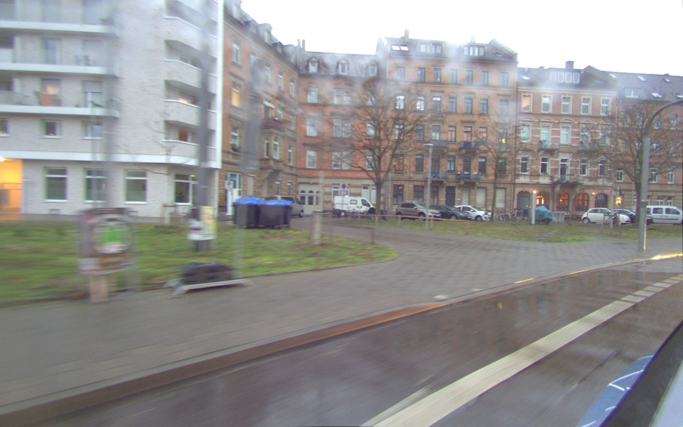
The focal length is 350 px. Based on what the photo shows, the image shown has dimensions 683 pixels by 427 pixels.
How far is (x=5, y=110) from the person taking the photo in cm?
2401

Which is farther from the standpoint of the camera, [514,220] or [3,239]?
[514,220]

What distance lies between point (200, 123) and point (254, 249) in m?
3.66

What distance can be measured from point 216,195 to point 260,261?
21.7 m

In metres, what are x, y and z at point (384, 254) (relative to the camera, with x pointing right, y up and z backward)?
(1.33, -1.23, -9.98)

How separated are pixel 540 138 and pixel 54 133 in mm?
49442

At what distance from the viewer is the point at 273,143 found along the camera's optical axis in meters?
34.0

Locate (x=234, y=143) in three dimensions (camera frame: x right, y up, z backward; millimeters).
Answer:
(-9083, 5669, -31480)

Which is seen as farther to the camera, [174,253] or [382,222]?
[382,222]

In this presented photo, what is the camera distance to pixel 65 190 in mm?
25495

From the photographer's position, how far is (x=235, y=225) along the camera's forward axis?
66.5ft

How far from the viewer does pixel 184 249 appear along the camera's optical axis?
9.39m

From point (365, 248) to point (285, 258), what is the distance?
305 centimetres

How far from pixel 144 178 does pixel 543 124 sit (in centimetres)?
4354

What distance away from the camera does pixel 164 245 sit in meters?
10.1

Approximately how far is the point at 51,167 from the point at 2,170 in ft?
19.4

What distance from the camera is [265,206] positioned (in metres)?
17.8

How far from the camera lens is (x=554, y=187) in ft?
142

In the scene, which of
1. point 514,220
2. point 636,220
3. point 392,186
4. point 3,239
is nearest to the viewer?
point 3,239

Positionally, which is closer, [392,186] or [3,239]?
[3,239]

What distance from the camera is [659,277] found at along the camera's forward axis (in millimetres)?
8184

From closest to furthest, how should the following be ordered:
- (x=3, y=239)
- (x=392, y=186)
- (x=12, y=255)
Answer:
1. (x=12, y=255)
2. (x=3, y=239)
3. (x=392, y=186)

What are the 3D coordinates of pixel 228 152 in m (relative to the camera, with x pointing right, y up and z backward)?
(-9.17, 4.67, -29.85)
